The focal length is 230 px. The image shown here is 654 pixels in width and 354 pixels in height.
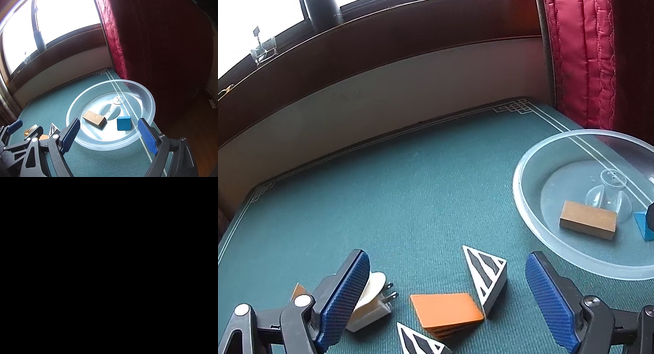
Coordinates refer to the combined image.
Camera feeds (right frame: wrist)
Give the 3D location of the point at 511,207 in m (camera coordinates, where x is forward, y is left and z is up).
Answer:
(0.255, -0.085, -0.034)

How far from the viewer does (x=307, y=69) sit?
399 millimetres

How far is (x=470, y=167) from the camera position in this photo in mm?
335

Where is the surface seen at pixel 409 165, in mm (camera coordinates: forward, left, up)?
(380, 42, 18)

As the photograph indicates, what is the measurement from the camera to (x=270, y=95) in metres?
0.408

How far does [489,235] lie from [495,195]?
62 millimetres

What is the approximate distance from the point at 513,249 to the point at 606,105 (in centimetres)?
26.3

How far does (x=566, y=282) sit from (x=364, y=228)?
10.04 inches

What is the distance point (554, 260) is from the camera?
0.186 metres

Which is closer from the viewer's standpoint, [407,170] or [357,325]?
[357,325]

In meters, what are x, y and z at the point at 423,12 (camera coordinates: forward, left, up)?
(0.376, 0.029, 0.323)

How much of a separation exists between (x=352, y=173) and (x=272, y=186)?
0.865 feet

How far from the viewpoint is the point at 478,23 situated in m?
0.402

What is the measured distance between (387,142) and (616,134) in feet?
1.376

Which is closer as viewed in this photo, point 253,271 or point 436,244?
point 436,244

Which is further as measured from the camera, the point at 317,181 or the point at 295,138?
the point at 295,138

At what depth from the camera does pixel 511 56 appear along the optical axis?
453mm

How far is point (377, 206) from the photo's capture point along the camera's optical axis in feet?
1.041

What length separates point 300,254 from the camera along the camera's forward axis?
0.273 meters

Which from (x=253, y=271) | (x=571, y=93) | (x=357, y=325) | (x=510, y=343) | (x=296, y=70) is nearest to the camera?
(x=510, y=343)

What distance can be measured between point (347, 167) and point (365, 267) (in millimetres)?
364

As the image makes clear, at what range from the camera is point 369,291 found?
17.4cm

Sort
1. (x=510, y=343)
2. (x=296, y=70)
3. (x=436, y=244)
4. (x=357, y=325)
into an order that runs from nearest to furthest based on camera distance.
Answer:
(x=510, y=343) → (x=357, y=325) → (x=436, y=244) → (x=296, y=70)
